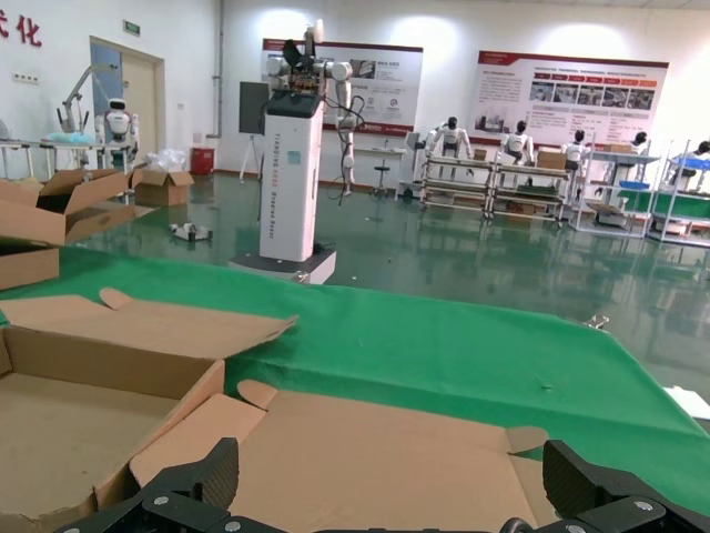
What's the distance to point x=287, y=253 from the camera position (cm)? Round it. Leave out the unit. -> 265
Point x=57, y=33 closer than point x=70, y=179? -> Nope.
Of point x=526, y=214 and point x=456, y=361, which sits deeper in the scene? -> point x=526, y=214
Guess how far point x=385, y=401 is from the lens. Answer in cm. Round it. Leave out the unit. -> 48
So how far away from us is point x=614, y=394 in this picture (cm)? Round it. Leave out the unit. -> 53
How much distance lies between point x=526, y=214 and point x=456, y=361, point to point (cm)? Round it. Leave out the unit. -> 641
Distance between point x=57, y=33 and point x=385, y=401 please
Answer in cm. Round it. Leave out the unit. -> 597
